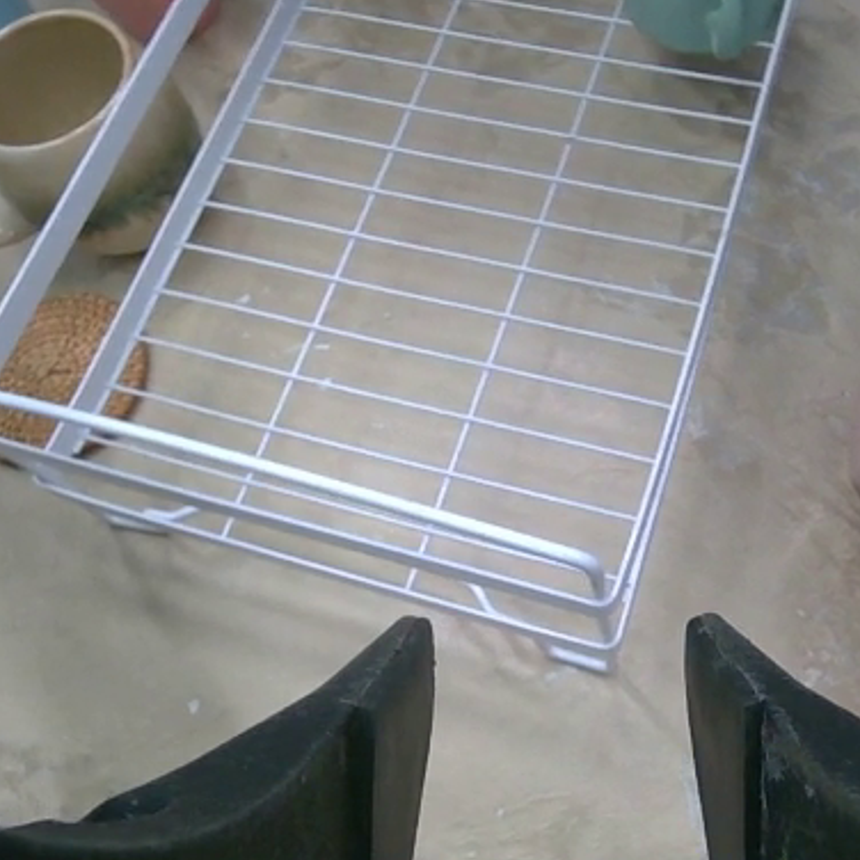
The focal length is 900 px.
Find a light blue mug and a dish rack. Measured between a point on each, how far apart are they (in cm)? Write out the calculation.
Light blue mug: at (694, 14), depth: about 42.5 cm
Dish rack: at (419, 300), depth: about 45.8 cm
Gap in the image plane: about 18.7 cm
Depth gap = 45.8 - 42.5 = 3.3 cm
Total distance = sqrt(gap in the image plane^2 + depth gap^2) = sqrt(18.7^2 + 3.3^2) = 19.0 cm
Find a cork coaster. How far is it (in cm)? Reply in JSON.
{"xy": [58, 346], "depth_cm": 46.0}
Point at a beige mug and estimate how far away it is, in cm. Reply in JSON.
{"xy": [33, 94], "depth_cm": 44.5}
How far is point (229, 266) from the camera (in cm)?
47.6
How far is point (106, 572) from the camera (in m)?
0.42
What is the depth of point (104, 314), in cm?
46.3
